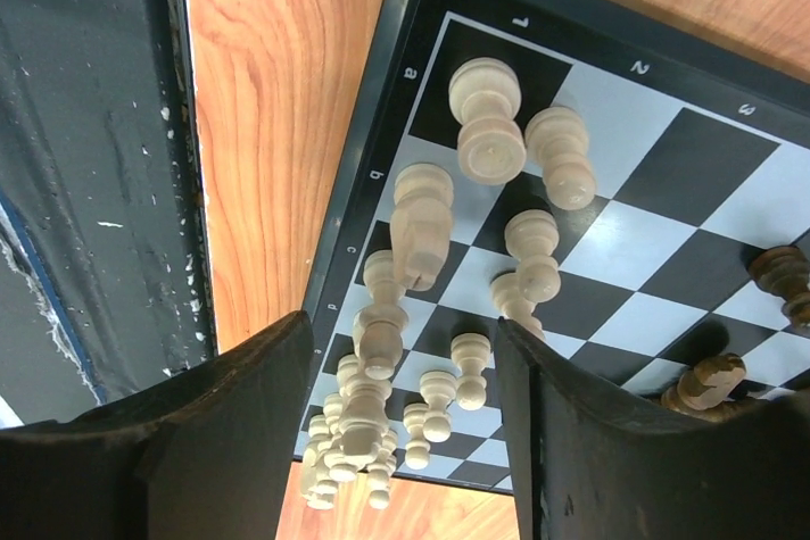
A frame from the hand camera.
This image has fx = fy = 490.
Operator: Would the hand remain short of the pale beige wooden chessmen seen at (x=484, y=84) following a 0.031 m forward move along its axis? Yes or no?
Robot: No
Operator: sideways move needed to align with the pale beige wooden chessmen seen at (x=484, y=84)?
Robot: 2.0 cm to the right, approximately.
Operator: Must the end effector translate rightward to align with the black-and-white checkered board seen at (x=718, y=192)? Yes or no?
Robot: Yes
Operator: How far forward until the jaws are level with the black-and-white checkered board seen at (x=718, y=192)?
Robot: Something like 2.5 cm.
